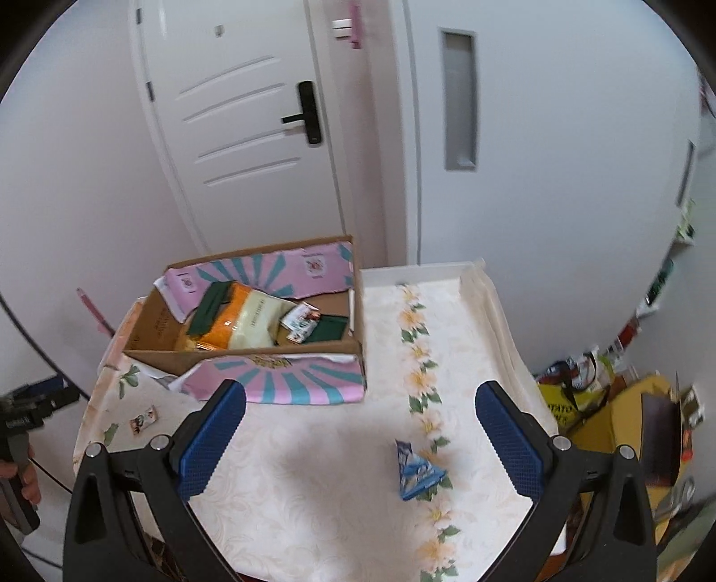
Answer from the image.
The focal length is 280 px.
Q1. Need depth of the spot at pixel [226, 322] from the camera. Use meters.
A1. 0.303m

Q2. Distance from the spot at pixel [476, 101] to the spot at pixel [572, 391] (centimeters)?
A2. 83.1cm

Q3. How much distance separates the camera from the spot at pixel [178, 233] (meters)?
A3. 1.108m

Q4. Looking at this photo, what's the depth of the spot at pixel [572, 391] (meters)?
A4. 0.630m

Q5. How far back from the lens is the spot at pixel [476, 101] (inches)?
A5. 9.5in

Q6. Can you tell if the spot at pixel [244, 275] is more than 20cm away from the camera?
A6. yep

